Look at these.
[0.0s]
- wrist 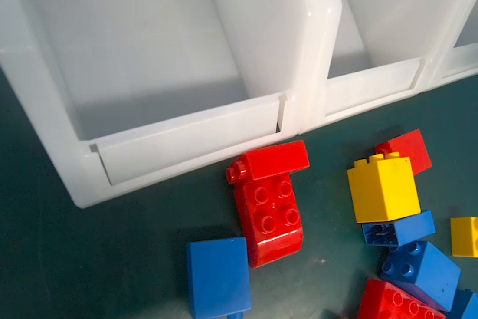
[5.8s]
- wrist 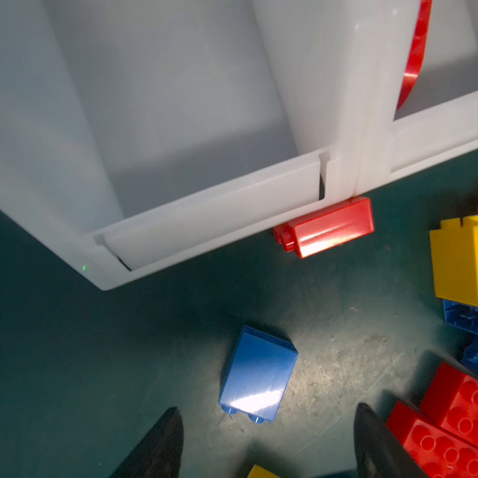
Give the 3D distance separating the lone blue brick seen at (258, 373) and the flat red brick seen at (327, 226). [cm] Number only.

7.9

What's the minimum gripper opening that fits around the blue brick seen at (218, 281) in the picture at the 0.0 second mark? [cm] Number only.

3.3

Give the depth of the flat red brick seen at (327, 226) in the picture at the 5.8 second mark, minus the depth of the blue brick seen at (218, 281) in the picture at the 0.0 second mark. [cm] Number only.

-3.3

